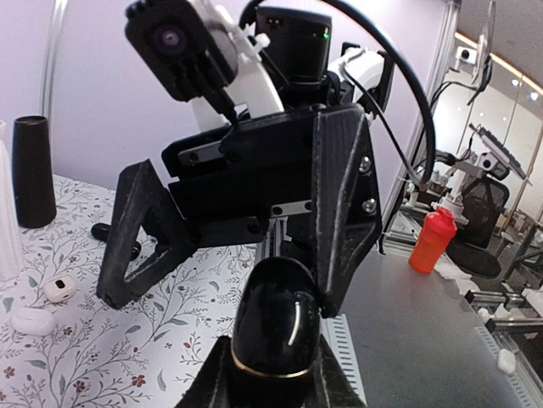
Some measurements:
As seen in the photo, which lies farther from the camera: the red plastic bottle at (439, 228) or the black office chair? the black office chair
